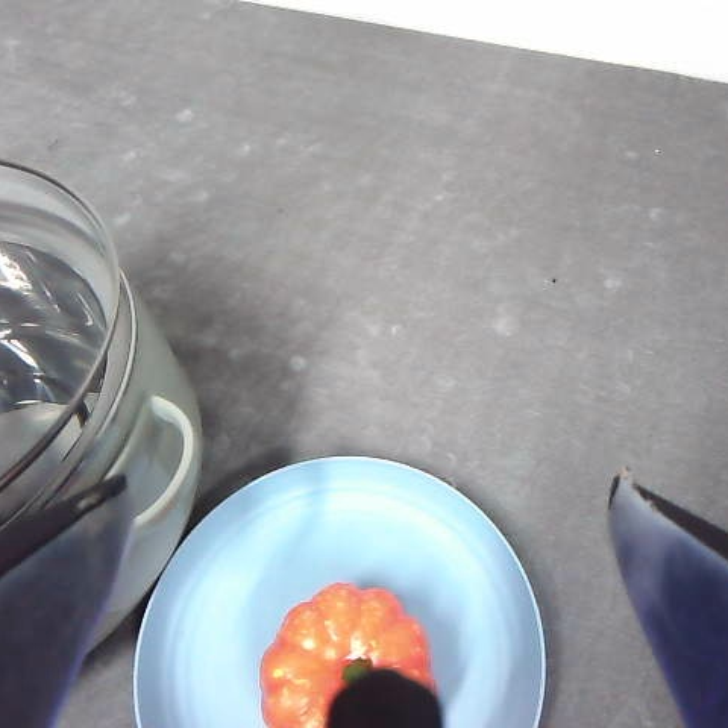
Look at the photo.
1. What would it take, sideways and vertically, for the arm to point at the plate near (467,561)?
right: 5.2 centimetres / down: 16.3 centimetres
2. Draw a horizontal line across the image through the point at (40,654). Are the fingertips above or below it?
above
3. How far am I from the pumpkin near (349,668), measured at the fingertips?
about 19.3 centimetres
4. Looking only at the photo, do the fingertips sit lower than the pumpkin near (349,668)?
no
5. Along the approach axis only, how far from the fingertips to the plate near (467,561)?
about 19.2 centimetres
